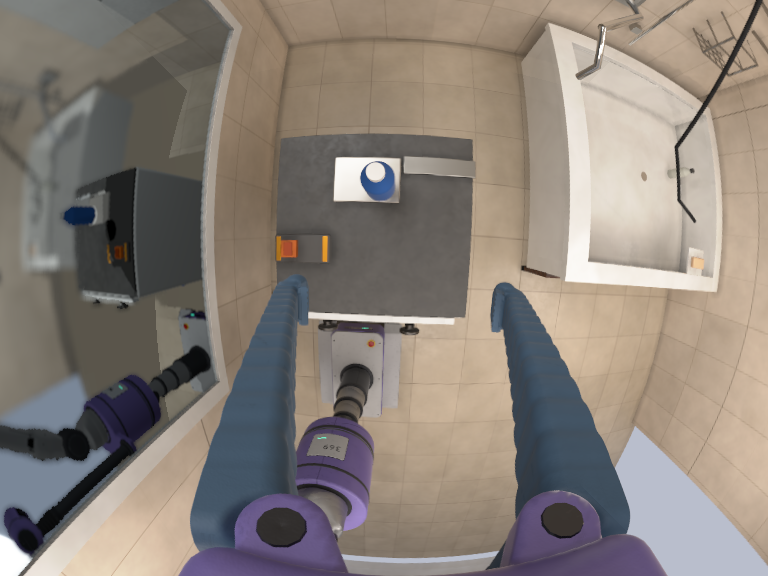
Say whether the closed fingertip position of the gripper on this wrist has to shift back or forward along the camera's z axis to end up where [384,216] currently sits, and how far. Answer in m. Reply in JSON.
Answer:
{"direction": "forward", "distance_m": 0.547}

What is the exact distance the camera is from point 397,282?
2.898ft

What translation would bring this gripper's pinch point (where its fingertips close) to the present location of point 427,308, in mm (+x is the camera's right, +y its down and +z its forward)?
(117, 51, 592)

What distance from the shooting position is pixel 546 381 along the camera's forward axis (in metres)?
0.099

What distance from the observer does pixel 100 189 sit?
457 mm

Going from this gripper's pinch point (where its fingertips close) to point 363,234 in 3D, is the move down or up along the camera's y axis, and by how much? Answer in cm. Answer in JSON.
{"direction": "up", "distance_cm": 17.3}

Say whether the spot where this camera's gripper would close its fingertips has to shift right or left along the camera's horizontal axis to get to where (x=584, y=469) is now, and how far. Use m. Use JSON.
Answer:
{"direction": "right", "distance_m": 0.034}

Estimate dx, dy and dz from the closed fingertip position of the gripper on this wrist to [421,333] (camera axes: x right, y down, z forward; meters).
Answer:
(0.219, 0.274, 1.511)

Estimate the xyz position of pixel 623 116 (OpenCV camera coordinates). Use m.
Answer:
(1.684, -1.206, 1.298)

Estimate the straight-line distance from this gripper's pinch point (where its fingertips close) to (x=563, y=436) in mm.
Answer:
241

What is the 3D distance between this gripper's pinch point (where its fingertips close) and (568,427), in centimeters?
23.7

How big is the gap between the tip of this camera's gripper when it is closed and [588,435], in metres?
0.244

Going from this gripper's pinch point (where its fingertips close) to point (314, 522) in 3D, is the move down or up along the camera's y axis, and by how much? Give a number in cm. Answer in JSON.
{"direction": "down", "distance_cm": 3.0}

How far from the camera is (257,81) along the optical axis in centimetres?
123.7

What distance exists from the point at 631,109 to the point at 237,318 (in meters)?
2.934

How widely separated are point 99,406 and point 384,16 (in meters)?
2.225

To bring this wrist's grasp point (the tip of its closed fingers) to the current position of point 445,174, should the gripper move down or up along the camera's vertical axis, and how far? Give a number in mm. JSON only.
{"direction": "up", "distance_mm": 350}

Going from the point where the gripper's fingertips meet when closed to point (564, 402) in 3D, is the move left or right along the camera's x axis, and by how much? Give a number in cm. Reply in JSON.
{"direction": "right", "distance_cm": 4.6}

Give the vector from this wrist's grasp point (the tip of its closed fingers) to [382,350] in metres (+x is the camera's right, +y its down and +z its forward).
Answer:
(-0.026, 0.334, 1.291)

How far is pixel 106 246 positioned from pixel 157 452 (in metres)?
0.649
